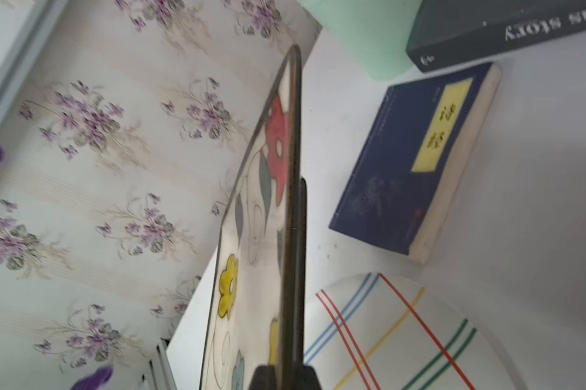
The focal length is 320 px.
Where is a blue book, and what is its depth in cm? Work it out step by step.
Pixel: (414, 155)
Endpoints: (377, 245), (447, 74)
Span in the image = sqrt((447 - 377)^2 + (245 - 74)^2) = 185 px
Actual span ≈ 18.4 cm
Distance from the camera = focal length * actual span / span in the image = 320 * 18.4 / 185 = 31.8 cm
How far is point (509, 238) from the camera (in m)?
0.24
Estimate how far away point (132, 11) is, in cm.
54.1
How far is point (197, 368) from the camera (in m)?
0.51
